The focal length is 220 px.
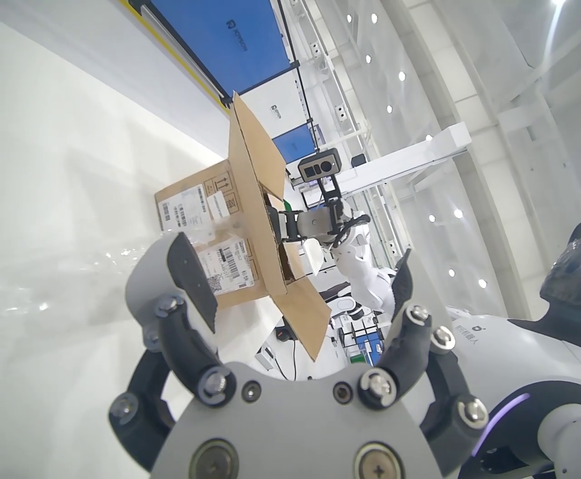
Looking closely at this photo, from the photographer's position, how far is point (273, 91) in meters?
2.853

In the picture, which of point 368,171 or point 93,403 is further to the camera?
point 368,171

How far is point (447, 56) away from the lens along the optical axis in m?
4.092

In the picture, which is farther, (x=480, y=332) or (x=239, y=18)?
(x=239, y=18)

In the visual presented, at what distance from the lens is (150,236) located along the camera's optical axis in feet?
1.164

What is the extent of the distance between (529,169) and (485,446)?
5.523 metres

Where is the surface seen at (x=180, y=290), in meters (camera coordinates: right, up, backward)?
(-0.042, -0.019, -0.078)

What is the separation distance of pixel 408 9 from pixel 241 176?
6.561m

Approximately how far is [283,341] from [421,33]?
631.1 centimetres

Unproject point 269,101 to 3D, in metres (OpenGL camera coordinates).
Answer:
(-0.379, 1.951, -3.011)

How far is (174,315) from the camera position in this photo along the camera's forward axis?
71 mm

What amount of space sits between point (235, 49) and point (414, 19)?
14.807 feet

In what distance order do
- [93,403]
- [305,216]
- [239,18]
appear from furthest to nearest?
[239,18], [305,216], [93,403]

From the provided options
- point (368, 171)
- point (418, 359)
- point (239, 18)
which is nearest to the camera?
point (418, 359)

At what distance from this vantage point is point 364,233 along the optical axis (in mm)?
449

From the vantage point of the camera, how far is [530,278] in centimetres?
387.6

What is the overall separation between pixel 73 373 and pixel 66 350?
2.4cm

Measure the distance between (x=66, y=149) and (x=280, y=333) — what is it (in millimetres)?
2176

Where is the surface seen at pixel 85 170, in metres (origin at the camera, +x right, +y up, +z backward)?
(-0.290, 0.095, -0.280)

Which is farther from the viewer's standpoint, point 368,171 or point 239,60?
point 368,171

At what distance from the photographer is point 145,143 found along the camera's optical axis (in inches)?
16.06

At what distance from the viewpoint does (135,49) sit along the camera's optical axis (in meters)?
1.433

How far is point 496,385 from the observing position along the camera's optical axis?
321 mm
